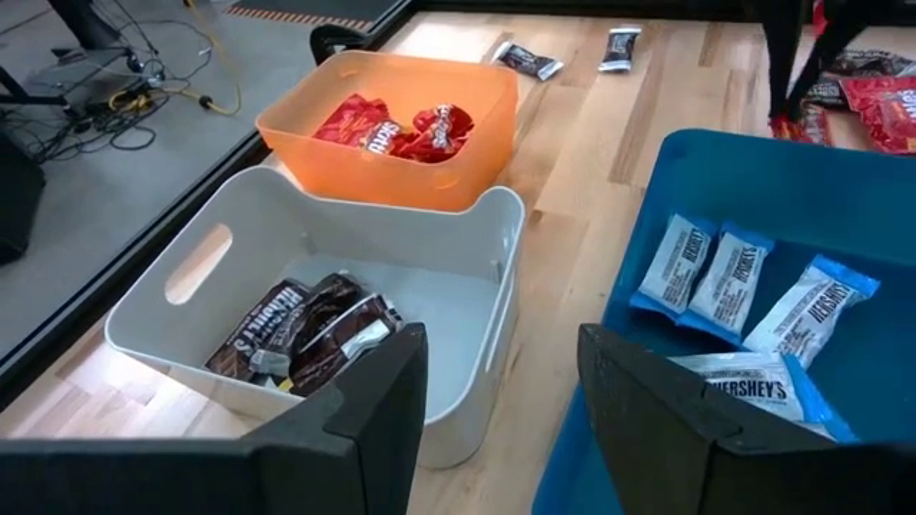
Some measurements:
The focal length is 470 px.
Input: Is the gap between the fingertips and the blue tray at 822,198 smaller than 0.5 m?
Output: yep
